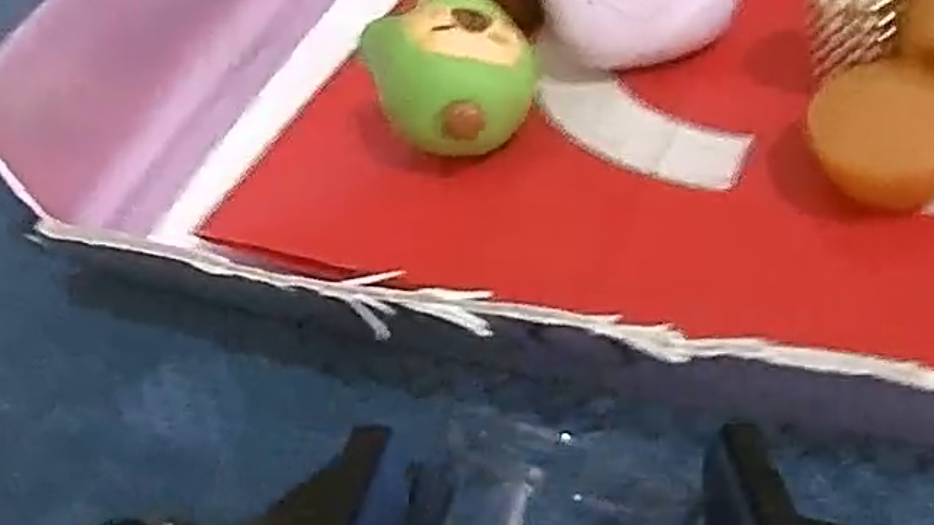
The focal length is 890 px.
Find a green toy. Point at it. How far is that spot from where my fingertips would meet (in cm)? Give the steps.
Where the fingertips would meet: at (557, 468), depth ≈ 12.9 cm
Green toy: at (456, 74), depth ≈ 20.6 cm
Ahead = object depth - fingertip depth = 20.6 - 12.9 = 7.7 cm
Right of the fingertips ≈ -2.3 cm
Down from the fingertips ≈ -7.1 cm
Distance = √(ahead² + right² + down²) = √(7.7² + (-2.3)² + (-7.1)²) = 10.7 cm
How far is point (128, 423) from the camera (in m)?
0.199
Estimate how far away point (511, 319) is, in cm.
14.0
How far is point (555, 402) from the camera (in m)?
0.174
